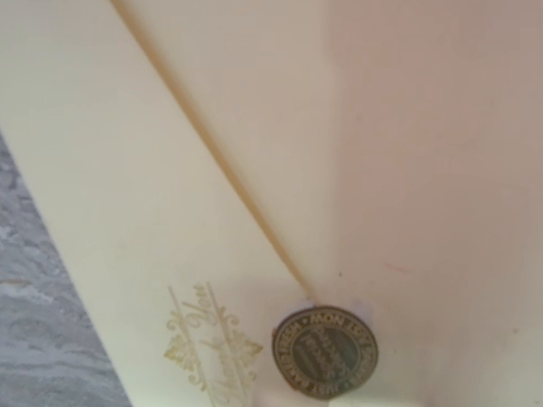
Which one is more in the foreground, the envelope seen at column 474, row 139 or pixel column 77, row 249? the envelope seen at column 474, row 139
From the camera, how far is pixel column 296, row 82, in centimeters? 7.0 centimeters
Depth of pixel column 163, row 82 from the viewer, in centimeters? 7.7 centimeters
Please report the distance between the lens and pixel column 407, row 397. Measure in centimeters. 8.3 centimeters
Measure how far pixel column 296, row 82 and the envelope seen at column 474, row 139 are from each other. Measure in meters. 0.034 meters
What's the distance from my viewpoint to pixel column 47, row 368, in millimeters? 113 millimeters
